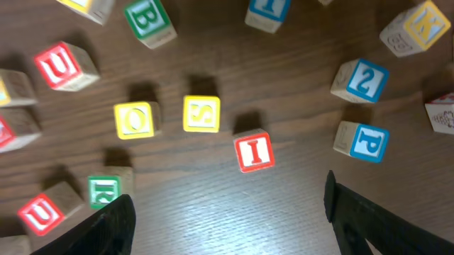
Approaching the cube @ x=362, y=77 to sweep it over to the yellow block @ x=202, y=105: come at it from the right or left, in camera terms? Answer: Right
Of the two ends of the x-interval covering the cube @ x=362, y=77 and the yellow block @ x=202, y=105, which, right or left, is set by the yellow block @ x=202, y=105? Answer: Left
